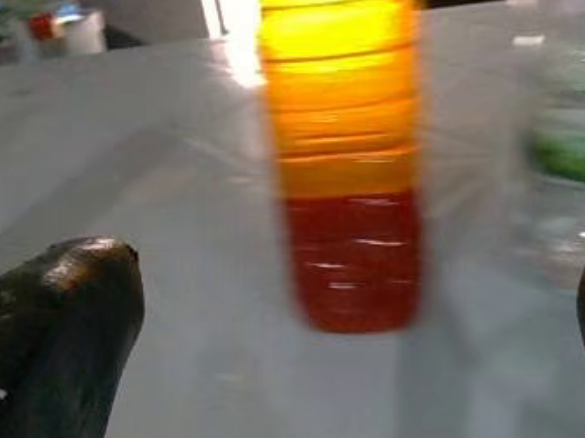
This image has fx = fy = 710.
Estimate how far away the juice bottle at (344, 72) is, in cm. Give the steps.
Actual span: about 5.1 cm
Edge pixels: (265, 74), (417, 71)
Span in the image = sqrt((417 - 265)^2 + (74 - 71)^2) = 152 px
Distance = focal length * actual span / span in the image = 710 * 5.1 / 152 = 23.8 cm
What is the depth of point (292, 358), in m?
0.272
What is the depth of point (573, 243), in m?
0.270
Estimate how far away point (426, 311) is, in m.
0.288
